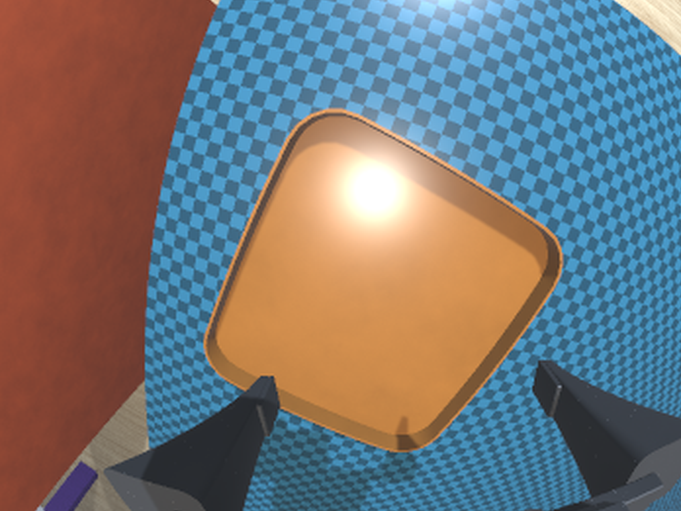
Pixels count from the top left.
does the camera sit more than 0.1 m from the tray at (x=376, y=284) Yep
Please report the distance between the lens and the point at (x=488, y=233). 0.245 m
depth of the point at (x=533, y=406) 0.292 m
